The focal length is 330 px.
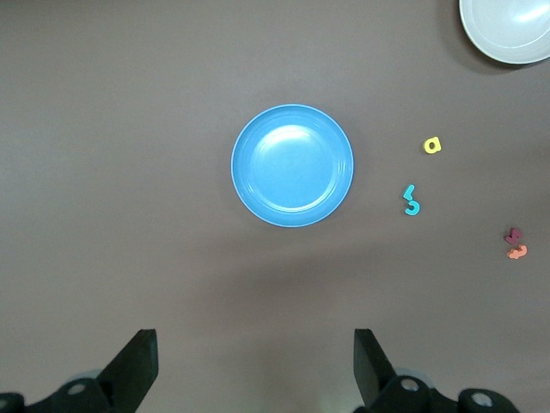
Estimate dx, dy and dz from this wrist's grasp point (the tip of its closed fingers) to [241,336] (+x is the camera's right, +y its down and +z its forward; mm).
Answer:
(-58, 174, 457)

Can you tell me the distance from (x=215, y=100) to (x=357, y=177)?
269 mm

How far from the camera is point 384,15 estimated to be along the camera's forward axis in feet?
1.69

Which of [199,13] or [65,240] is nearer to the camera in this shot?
[199,13]

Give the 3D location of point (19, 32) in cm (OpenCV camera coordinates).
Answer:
(-41.5, -28.6, 53.3)

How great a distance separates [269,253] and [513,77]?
1.606 ft

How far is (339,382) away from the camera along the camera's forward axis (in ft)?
2.08

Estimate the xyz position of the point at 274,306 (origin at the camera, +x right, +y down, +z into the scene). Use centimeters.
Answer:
(-0.6, 17.6, 60.9)

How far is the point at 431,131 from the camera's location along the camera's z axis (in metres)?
0.55

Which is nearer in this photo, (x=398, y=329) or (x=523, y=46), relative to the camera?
(x=523, y=46)

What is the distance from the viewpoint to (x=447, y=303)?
1.965 ft

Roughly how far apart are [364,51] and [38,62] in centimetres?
53.1

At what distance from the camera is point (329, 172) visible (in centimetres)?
55.4

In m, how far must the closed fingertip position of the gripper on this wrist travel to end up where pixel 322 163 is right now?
0.42

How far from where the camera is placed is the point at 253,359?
63.0cm

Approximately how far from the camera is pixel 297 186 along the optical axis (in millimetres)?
560

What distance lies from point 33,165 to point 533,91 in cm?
84.1

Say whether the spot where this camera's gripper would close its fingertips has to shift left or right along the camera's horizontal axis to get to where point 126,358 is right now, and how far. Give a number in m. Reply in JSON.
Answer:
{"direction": "left", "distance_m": 0.046}

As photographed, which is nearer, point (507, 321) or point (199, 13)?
point (199, 13)

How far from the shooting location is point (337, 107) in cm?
54.2

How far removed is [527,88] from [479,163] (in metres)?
0.14

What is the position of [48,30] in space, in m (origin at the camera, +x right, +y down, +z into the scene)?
(-0.368, -0.289, 0.532)

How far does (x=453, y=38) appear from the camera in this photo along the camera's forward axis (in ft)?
1.70

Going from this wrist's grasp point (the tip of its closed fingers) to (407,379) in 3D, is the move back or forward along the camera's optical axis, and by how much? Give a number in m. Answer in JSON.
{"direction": "back", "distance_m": 0.058}

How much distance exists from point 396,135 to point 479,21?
206mm
